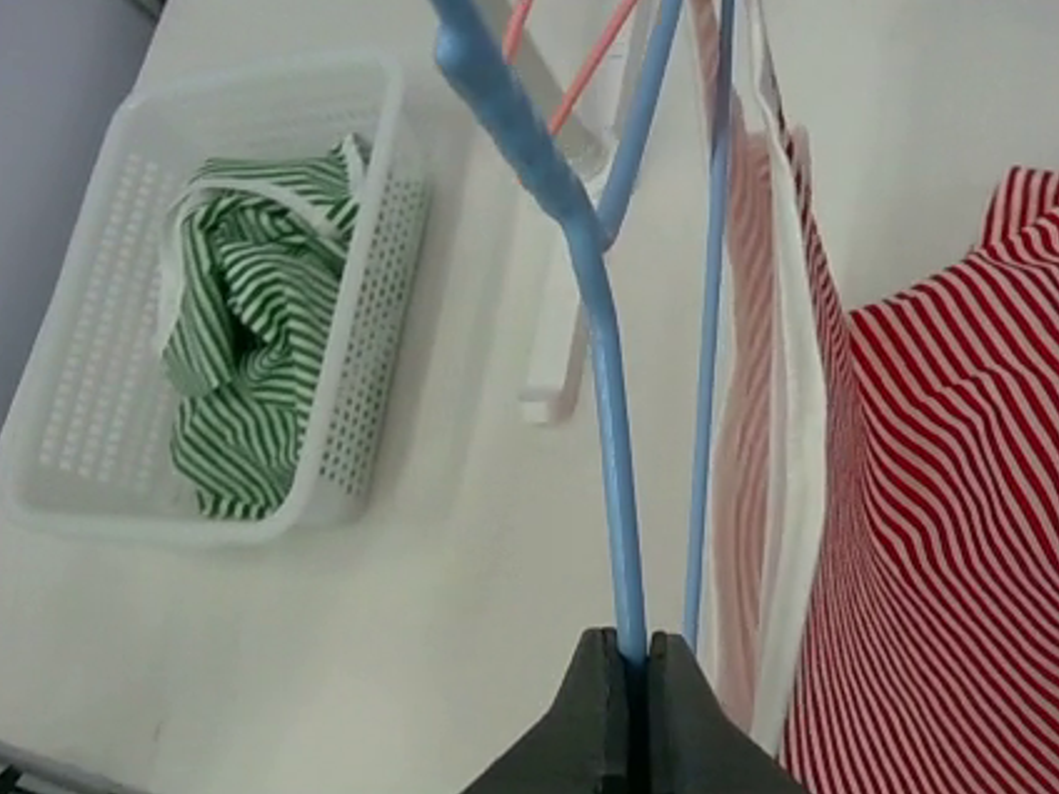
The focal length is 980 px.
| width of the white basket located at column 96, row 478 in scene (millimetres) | 254 |
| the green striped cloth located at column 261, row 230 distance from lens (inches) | 26.3 |
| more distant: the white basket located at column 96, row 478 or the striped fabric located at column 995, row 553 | white basket |
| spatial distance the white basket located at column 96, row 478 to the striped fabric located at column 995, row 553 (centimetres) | 61.9 |
